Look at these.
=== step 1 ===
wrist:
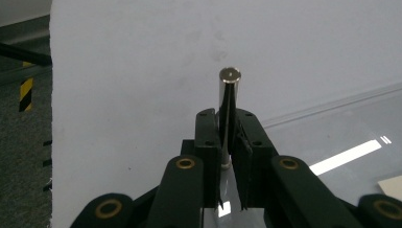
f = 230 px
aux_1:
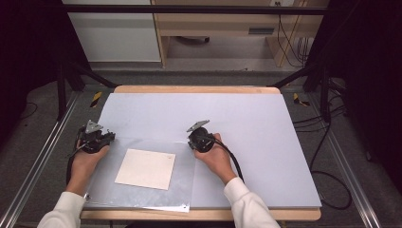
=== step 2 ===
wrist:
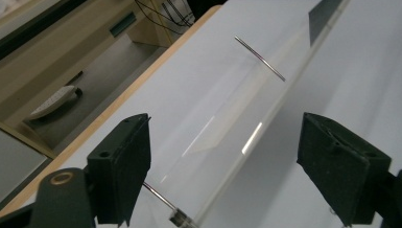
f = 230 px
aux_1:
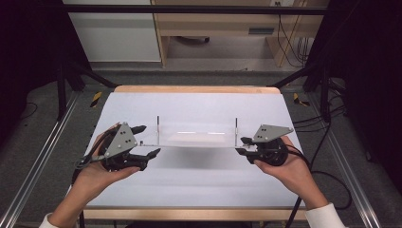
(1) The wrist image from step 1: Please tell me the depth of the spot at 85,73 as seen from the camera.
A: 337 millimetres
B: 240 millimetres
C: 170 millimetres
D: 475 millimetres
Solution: C
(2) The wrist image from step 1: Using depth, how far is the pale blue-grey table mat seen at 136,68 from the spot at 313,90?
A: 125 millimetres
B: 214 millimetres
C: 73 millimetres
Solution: A
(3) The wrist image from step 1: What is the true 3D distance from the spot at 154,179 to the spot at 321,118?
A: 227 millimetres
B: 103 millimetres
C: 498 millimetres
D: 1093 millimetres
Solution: B
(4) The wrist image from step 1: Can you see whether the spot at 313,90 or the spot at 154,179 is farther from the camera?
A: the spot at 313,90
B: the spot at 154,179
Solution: A
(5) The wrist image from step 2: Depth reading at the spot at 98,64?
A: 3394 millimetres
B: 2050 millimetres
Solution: B
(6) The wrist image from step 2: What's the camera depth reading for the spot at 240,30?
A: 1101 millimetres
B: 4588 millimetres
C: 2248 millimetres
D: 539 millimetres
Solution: D
